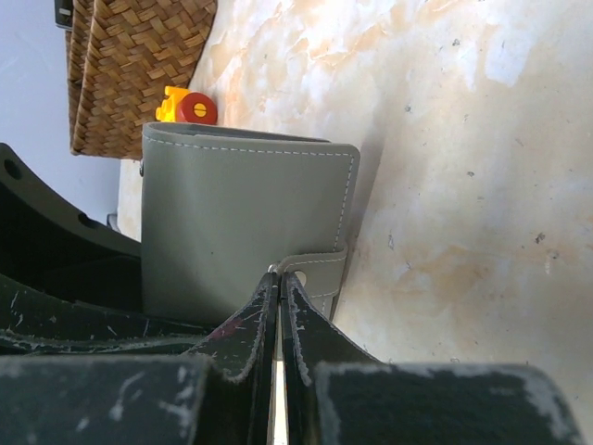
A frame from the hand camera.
Let me know whether the surface at <381, 171> is farther from the camera than 0.07 meters.
Answer:
yes
how far between the surface at <575, 303> and the surface at <447, 306>
Report lengths in m. Answer in a sentence.
Answer:
Taking depth into account, the surface at <575, 303> and the surface at <447, 306> are 0.039 meters apart.
Is the surface at <121, 134> nearer than 0.3 meters to the camera or not?
Answer:
no
Depth to the surface at <447, 306>, please. Report lengths in m. Answer in a sentence.
Answer:
Judging by eye, the surface at <447, 306> is 0.134 meters from the camera.
Is the surface at <197, 180> nearer to the camera than the surface at <69, 166>, or the other way round? Answer in a sentence.
Answer:
Depth-wise, of the surface at <69, 166> and the surface at <197, 180>, the nearer is the surface at <197, 180>.
